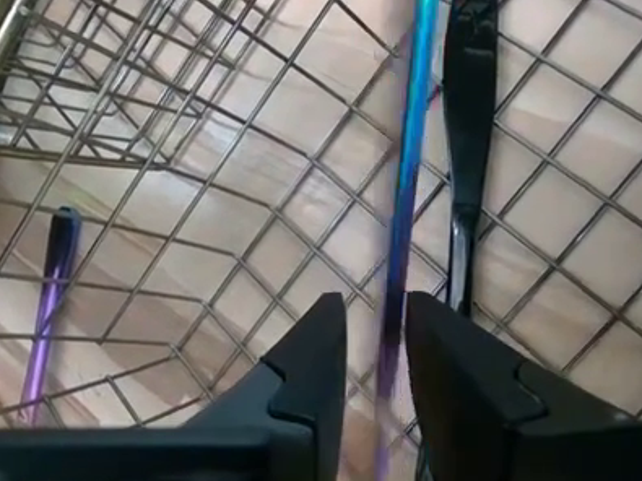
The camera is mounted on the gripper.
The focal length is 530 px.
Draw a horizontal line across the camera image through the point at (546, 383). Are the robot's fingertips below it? No
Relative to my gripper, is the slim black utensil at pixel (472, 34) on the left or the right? Right
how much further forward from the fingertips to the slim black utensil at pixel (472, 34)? 4.6 inches
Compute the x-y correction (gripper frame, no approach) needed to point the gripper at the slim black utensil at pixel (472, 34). Right by 1.7 inches; up by 2.1 inches
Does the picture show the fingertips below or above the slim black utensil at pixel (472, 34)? Below
